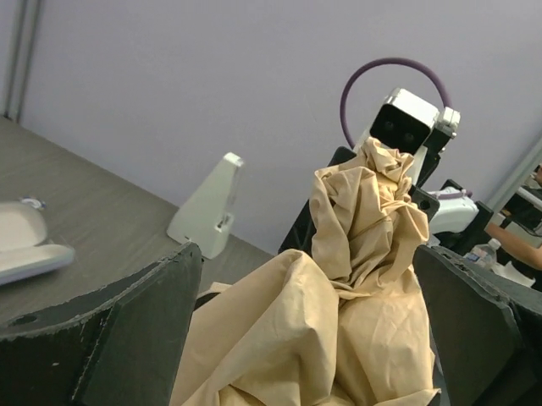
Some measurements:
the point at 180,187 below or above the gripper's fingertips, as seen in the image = above
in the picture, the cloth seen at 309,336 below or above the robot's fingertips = below
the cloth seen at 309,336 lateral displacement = 0.3cm left
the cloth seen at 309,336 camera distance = 15.9cm
